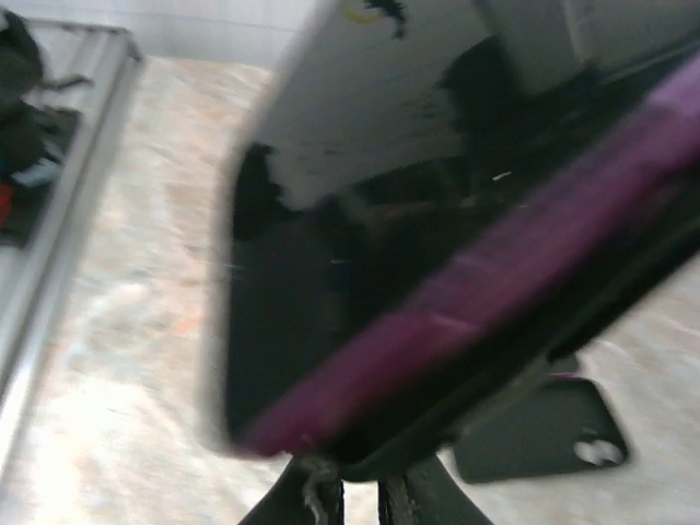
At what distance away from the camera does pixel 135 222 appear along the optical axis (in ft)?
1.341

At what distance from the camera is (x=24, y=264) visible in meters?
0.363

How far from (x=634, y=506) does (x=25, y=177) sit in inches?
23.34

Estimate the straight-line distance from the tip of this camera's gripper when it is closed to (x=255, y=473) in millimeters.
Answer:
236

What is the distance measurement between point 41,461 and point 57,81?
1.476 feet

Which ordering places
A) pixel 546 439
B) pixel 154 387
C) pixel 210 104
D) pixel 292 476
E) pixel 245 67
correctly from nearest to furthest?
pixel 292 476, pixel 154 387, pixel 546 439, pixel 210 104, pixel 245 67

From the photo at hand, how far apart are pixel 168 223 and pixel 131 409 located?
0.597 ft

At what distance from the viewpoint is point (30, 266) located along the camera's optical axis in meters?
0.362

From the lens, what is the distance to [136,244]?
39.3 centimetres

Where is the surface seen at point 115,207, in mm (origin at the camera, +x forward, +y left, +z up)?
(417, 234, 55)

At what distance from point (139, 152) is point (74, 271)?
16.7 centimetres

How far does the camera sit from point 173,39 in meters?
0.639

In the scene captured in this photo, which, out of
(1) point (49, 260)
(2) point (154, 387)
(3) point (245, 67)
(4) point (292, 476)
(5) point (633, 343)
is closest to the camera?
(4) point (292, 476)

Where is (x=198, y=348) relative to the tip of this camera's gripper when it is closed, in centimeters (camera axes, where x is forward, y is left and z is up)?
(24.6, 12.6, -3.3)

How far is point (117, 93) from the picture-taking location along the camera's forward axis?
21.04 inches

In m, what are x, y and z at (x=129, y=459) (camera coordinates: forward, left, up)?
(0.284, 0.151, -0.132)

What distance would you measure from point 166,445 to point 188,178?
0.906 ft

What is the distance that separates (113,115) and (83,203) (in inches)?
5.95

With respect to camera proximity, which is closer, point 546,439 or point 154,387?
point 154,387

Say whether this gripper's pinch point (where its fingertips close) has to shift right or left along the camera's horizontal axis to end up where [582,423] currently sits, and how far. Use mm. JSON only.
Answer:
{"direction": "right", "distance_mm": 187}

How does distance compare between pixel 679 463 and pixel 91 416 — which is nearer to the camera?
pixel 91 416

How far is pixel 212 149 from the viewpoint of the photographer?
49.4cm

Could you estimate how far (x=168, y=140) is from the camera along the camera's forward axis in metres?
0.491

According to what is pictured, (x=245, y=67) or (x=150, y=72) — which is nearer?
(x=150, y=72)

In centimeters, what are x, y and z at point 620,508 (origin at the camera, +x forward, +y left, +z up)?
(31.7, -20.0, -18.4)

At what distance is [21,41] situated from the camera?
0.338m

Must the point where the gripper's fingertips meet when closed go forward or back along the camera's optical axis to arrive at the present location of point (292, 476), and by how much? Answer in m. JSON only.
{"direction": "back", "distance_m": 0.033}
